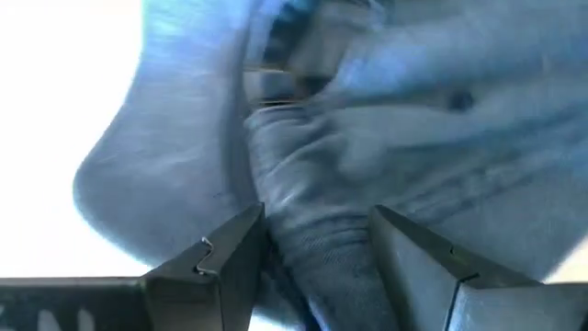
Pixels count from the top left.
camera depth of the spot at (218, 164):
5 inches
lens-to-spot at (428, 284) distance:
3 inches
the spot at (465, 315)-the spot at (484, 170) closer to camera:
The spot at (465, 315)
